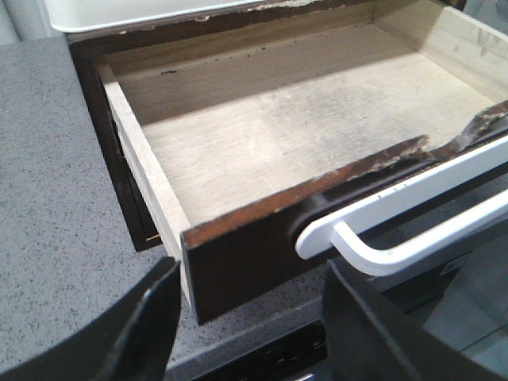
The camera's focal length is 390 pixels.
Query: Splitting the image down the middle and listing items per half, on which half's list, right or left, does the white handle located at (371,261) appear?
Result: right
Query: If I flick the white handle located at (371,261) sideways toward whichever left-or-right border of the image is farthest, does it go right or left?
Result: left
